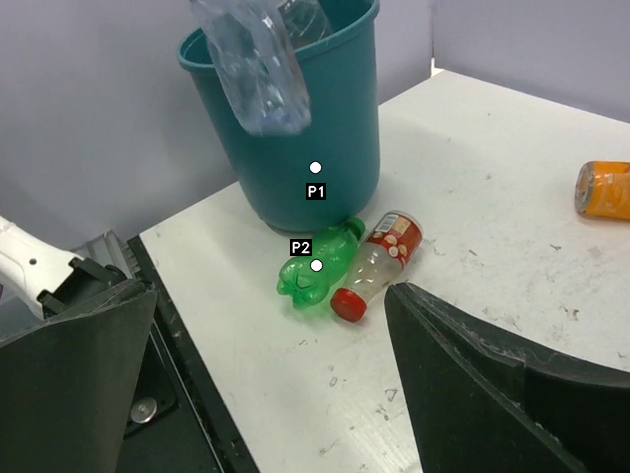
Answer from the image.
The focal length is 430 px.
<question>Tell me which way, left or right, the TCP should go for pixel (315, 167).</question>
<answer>right</answer>
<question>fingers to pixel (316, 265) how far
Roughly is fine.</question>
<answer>14 in</answer>
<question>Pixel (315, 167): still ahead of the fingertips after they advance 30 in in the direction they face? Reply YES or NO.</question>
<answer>NO</answer>
